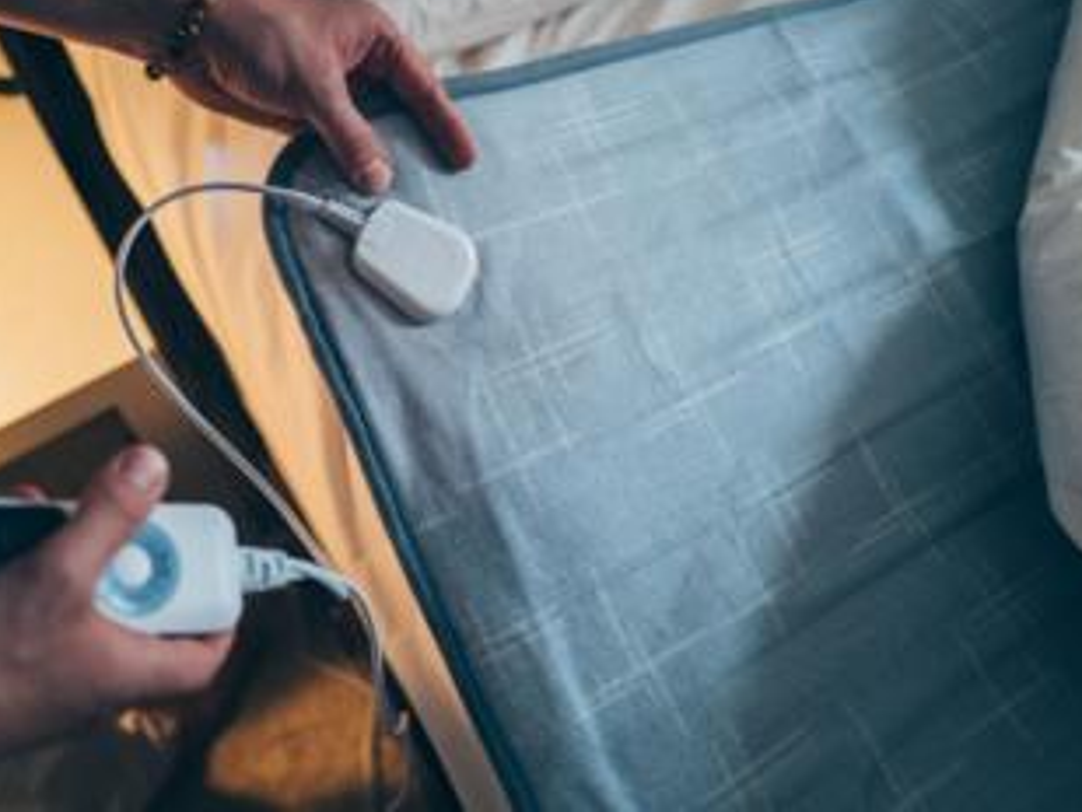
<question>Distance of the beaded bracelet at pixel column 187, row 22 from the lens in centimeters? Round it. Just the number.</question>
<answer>61</answer>
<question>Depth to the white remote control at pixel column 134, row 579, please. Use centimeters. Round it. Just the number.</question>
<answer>43</answer>
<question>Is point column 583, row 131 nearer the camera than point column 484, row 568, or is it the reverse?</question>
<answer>point column 484, row 568</answer>
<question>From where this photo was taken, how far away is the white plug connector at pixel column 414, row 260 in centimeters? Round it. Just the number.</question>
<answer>57</answer>
